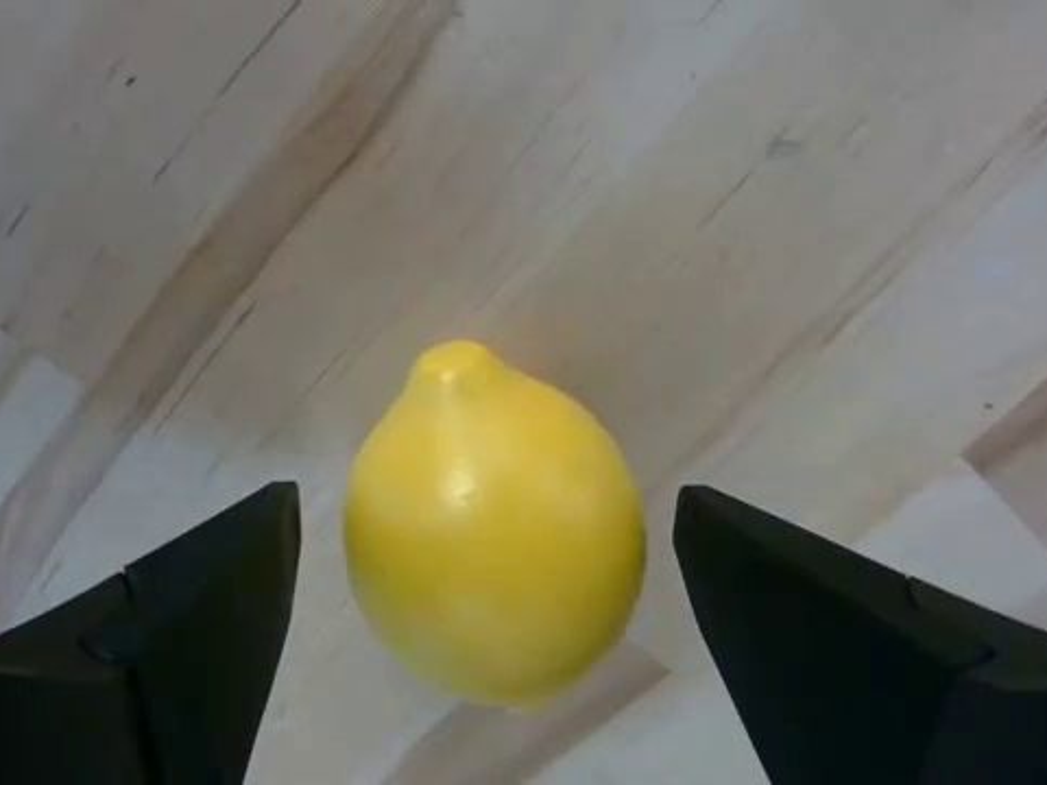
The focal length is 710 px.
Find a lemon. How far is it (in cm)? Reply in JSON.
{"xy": [494, 548], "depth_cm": 8.7}
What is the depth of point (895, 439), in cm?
13.2
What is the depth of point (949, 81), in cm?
10.9
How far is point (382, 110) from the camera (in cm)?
10.3
